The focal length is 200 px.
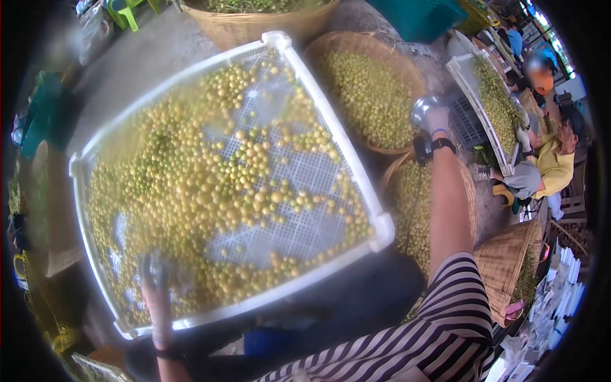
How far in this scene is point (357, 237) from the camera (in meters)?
0.404

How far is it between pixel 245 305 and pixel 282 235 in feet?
0.557

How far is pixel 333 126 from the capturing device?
402 millimetres

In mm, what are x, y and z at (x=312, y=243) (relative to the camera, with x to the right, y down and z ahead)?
(21, 116, 396)

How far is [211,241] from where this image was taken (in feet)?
1.219

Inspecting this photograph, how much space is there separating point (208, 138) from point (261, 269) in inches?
12.21

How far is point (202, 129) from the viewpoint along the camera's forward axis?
40.1 centimetres

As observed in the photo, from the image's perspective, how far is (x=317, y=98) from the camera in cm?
40.5

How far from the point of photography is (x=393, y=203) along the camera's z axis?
59.7 centimetres

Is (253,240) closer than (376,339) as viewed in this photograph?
No

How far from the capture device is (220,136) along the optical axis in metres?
0.399

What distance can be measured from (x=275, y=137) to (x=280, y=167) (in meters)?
0.070

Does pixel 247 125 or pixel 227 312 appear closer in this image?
pixel 227 312

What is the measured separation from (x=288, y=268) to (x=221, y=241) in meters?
0.149

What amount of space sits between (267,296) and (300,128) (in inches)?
14.37

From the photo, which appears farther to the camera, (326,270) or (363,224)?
(363,224)

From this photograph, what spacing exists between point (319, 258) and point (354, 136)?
390 mm

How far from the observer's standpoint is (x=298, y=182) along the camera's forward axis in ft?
1.358

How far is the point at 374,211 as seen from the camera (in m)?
0.392

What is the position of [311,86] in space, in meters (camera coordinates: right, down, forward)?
(0.020, -0.232, 0.407)

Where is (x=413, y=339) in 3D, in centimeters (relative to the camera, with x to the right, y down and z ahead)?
(12.4, 16.9, 14.2)
